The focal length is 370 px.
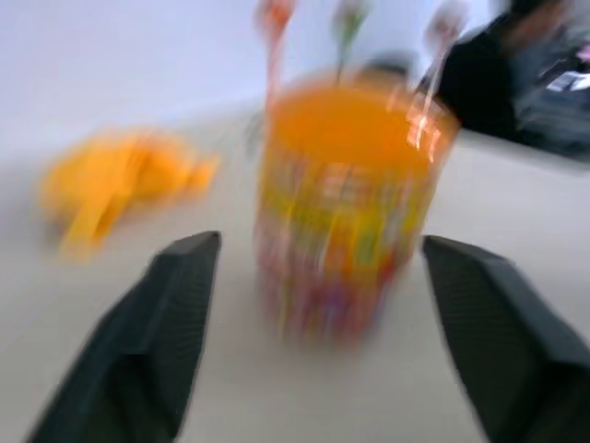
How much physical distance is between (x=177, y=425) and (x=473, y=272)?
6.9cm

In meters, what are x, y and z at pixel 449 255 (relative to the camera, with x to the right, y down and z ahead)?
(0.038, 0.008, 0.090)

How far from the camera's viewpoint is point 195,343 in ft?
0.266

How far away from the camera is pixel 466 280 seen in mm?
80

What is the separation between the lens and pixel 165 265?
0.074m

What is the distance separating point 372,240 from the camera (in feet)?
0.804

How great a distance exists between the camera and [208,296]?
9.4 cm

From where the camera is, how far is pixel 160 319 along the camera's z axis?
63 mm

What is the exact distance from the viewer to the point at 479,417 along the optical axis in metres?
0.074

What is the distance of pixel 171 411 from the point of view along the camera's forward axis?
2.70 inches

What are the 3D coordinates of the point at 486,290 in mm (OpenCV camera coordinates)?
(39, 14, 73)

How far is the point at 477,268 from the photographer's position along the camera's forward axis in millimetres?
76

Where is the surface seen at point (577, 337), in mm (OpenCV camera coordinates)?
(48, 19, 61)
